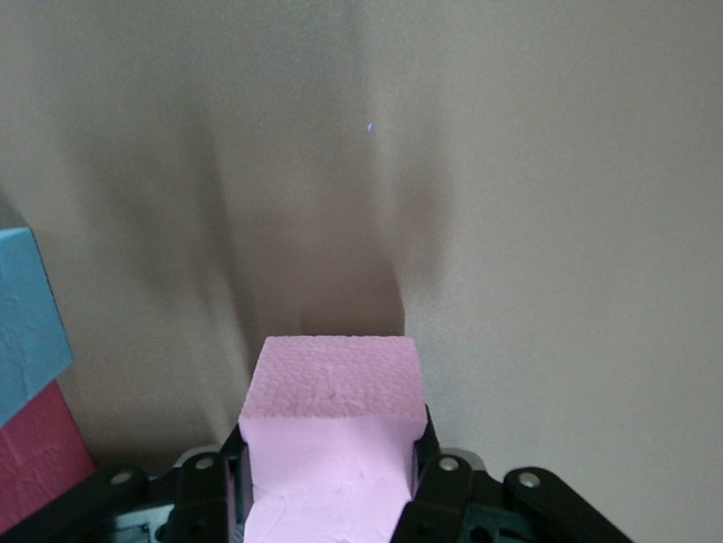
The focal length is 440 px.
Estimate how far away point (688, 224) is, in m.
0.18
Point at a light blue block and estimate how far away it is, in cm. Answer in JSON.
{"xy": [36, 353], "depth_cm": 16.7}
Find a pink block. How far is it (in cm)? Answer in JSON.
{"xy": [332, 419], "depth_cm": 12.6}
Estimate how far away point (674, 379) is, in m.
0.21
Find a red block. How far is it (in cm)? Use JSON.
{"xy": [46, 460], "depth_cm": 18.0}
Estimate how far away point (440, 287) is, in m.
0.18
